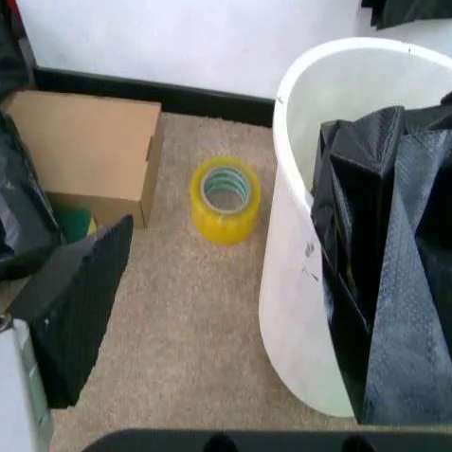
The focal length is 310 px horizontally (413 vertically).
Before I do anything, I need to know how wide the yellow tape roll at column 225, row 172 is. Tell me briefly.
=> About 12 cm.
what is distance of the cardboard box at column 95, row 147 to the camera
Answer in a sentence.
=> The cardboard box at column 95, row 147 sits about 53 cm away.
Do you think the trash bin at column 345, row 79 or the yellow tape roll at column 225, row 172 is closer to the camera? Tell me briefly.
=> The trash bin is nearer the lens.
